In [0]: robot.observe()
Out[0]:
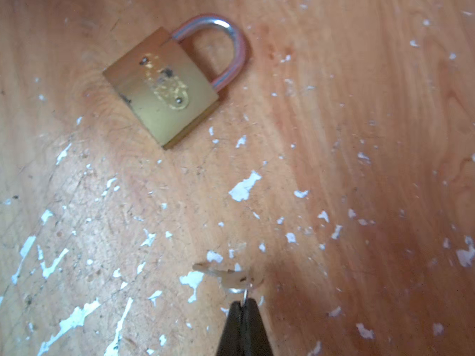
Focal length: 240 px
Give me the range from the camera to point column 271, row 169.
0.139 meters.

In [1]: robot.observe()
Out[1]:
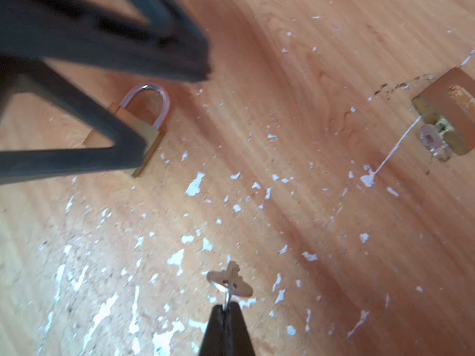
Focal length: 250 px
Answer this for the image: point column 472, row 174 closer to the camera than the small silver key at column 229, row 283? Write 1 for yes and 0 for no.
0

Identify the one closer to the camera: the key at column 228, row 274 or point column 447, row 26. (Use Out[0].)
The key at column 228, row 274.

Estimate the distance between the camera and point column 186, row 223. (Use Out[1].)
0.197 meters.

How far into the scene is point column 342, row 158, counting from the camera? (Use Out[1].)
0.215 meters.

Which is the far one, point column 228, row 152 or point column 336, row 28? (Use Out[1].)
Point column 336, row 28.

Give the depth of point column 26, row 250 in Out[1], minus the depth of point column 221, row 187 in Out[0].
0.050 meters.

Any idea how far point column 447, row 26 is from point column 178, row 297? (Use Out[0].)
0.234 meters.

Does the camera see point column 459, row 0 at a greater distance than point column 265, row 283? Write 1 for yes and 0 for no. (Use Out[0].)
1

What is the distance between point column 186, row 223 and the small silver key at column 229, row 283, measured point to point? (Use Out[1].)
0.053 meters.

